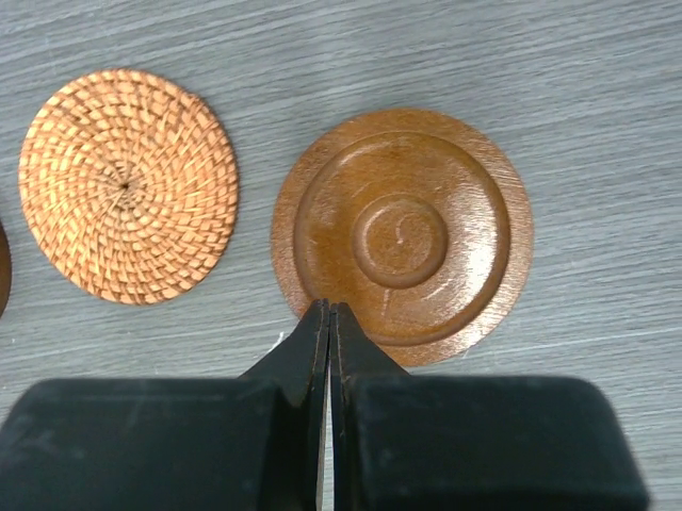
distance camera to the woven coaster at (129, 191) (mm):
190
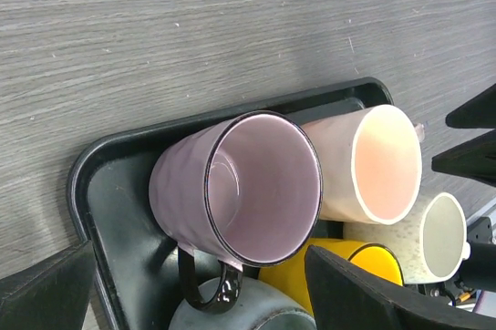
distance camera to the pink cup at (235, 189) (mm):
282
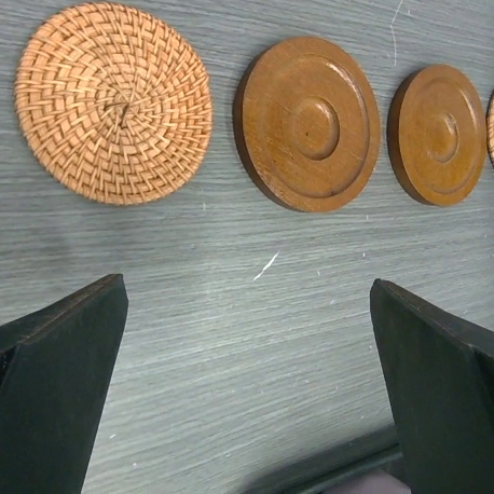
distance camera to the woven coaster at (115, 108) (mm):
208
